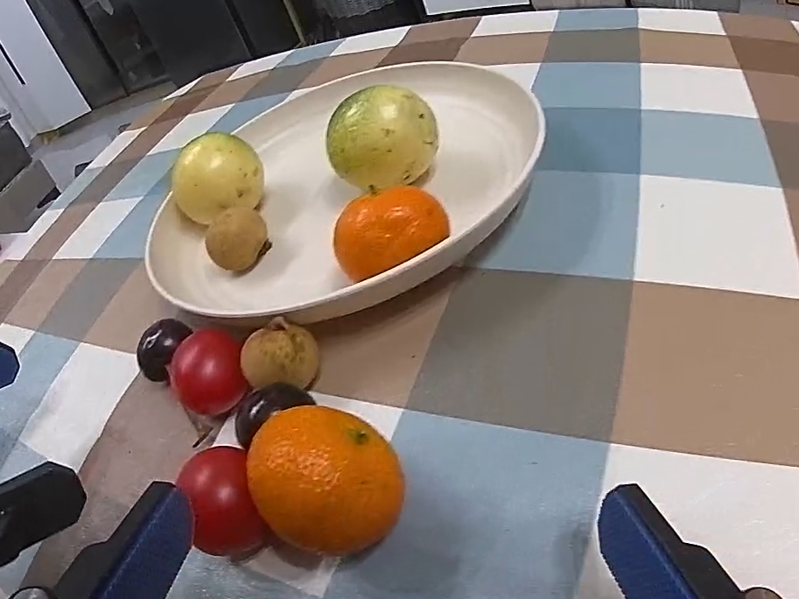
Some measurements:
Operator: With respect to the camera, is the cream plate @ (501, 109) moved farther or closer when it's brought to the checked cloth @ (763, 266)?
Robot: closer
Operator: width of the orange @ (325, 481) less than 7 cm?
Robot: yes
Operator: Someone wants to drag the orange @ (325, 481) to the cream plate @ (501, 109). Do they drag it right or left in the picture?
Robot: right
Operator: The cream plate @ (501, 109) doesn't move, so does the orange @ (325, 481) have to travel farther from the camera or closer to the camera to get to it?
Robot: farther
Operator: In comparison with the orange @ (325, 481), is the checked cloth @ (763, 266) positioned left or right in the photo?
Robot: right
Operator: Considering only the image's vertical axis, to reach the checked cloth @ (763, 266), which way does the cream plate @ (501, 109) need to move?
Robot: down
